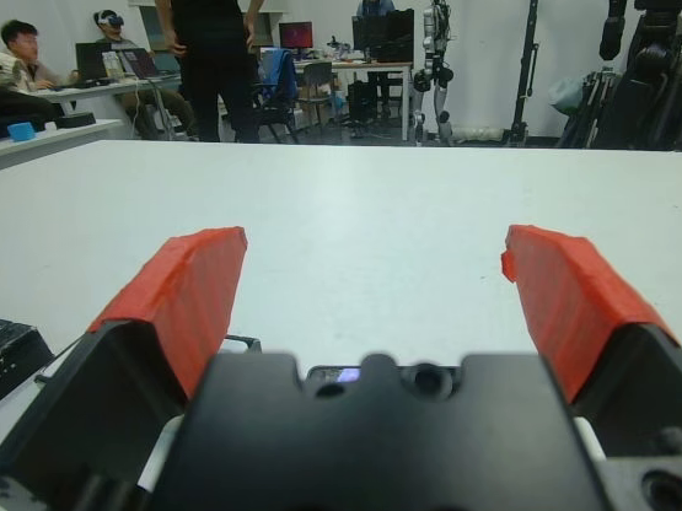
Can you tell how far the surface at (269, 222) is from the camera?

Its depth is about 42.9cm.

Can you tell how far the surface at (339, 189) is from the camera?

Its depth is about 54.4cm.

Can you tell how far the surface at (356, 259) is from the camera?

Its depth is about 33.1cm.

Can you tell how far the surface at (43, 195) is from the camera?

Its depth is about 58.8cm.

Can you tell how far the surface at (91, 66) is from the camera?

Its depth is about 283.7cm.

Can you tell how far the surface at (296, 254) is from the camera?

Its depth is about 34.7cm.

